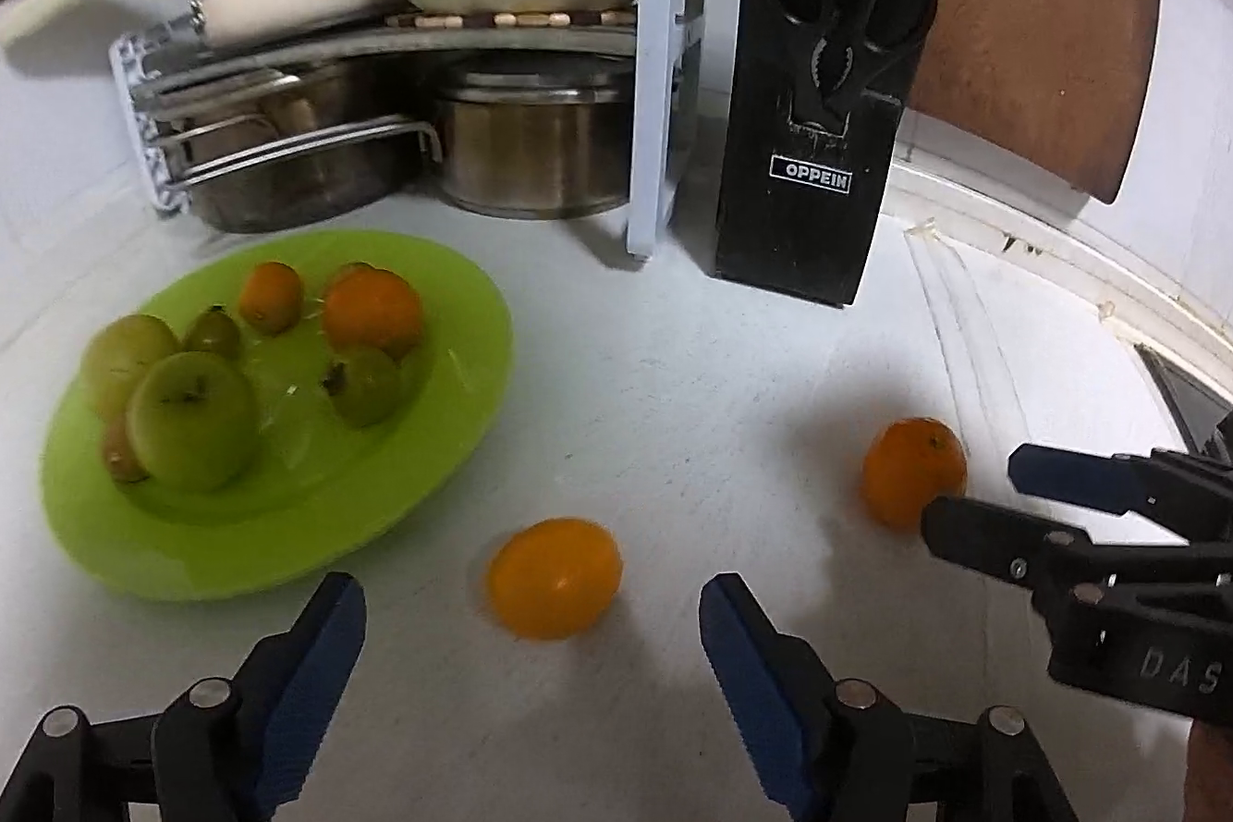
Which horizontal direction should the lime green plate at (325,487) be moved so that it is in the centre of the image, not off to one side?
Right.
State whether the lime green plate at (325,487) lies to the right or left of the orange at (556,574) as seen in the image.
Left.
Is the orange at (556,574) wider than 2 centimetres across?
Yes.
